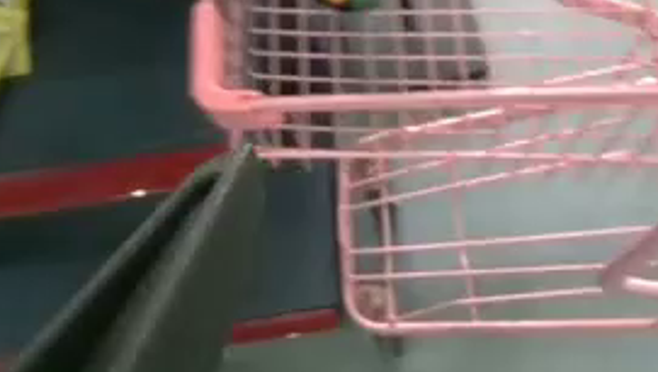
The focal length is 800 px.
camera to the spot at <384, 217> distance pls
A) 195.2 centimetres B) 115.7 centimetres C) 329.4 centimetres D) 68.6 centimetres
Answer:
B)
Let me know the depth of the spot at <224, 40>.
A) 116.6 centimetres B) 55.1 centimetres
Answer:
B)
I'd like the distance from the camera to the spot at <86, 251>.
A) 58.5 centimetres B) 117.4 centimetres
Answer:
B)
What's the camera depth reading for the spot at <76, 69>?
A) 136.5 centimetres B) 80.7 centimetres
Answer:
B)
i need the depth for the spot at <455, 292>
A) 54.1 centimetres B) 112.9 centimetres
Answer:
B)
